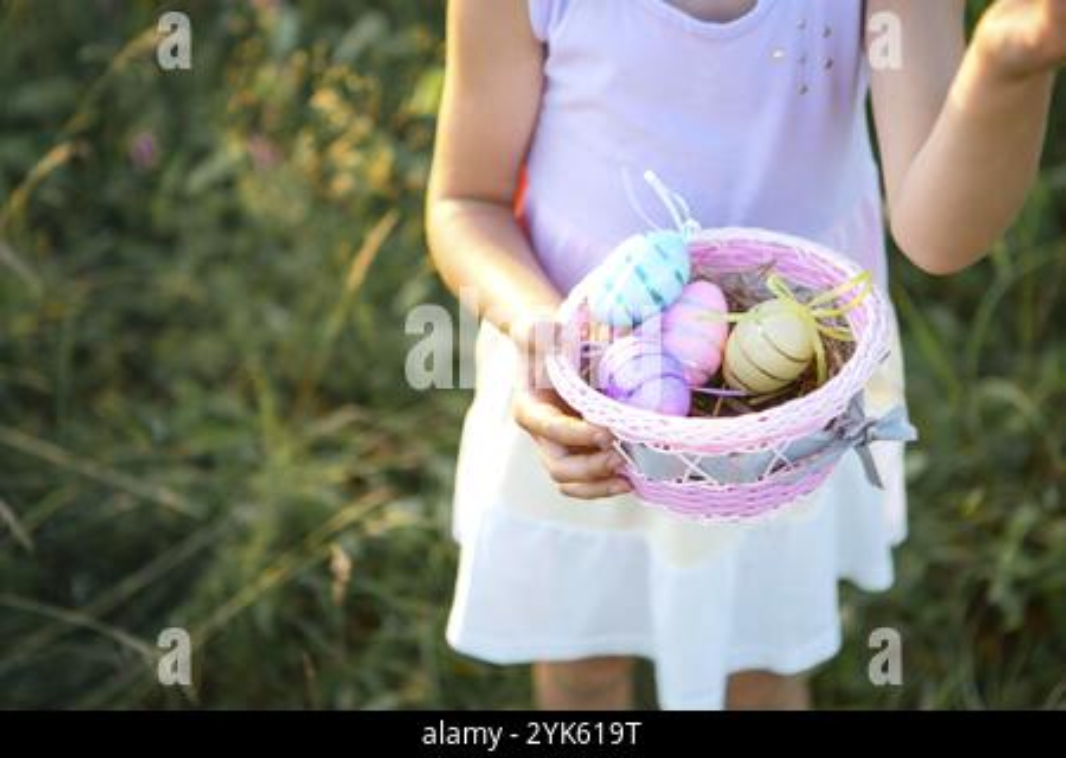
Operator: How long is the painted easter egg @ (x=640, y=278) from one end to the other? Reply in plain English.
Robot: The real-world length of the painted easter egg @ (x=640, y=278) comes to approximately 0.2 feet.
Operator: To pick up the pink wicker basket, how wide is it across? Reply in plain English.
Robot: The width of the pink wicker basket is 0.5 feet.
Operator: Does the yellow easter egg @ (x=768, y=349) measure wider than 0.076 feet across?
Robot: yes
